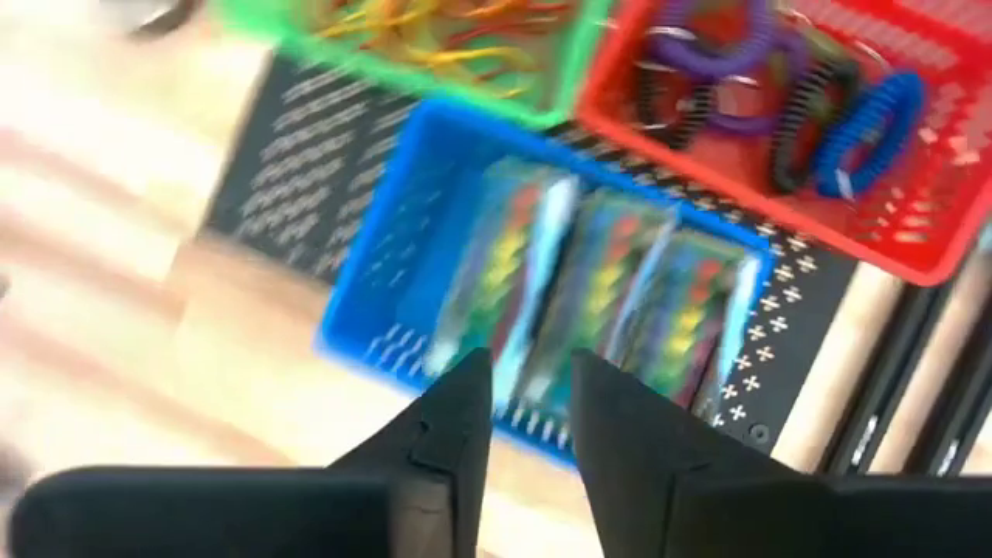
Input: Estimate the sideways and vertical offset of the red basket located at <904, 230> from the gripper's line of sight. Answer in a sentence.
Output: You point straight at the red basket located at <904, 230> after moving 6.3 inches right and 0.1 inches up.
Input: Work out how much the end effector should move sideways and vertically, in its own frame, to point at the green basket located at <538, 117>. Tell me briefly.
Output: The gripper should go 0.3 inches right and 1.9 inches up.
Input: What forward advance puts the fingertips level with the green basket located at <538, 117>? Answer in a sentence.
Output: Along the gripper's pointing direction, the green basket located at <538, 117> lies ahead of the fingertips by 4.3 inches.
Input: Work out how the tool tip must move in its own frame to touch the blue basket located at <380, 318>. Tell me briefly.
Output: Move 2.5 inches left, 1.7 inches down and 4.8 inches forward.
